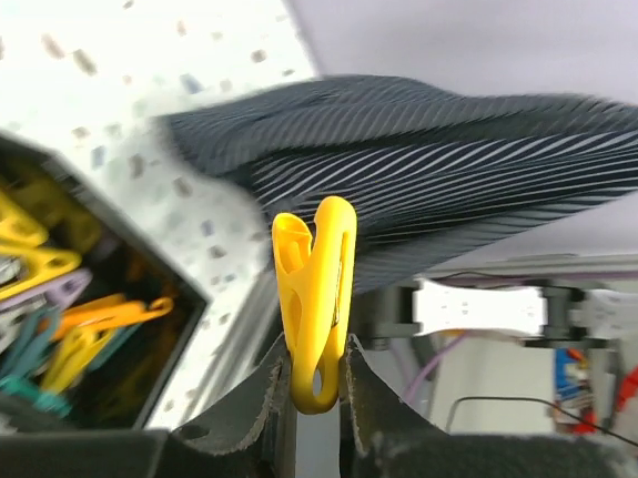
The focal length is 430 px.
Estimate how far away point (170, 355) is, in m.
0.29
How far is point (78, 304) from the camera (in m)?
0.29
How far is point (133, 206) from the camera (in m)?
0.35
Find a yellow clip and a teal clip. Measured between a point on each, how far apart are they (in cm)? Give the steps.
Yellow clip: pixel (328, 290), depth: about 11.6 cm
Teal clip: pixel (27, 356), depth: about 26.0 cm
Offset in the image plane: about 19.5 cm
Depth offset = 26.0 - 11.6 = 14.4 cm
Distance = sqrt(offset in the image plane^2 + depth offset^2) = sqrt(19.5^2 + 14.4^2) = 24.2 cm
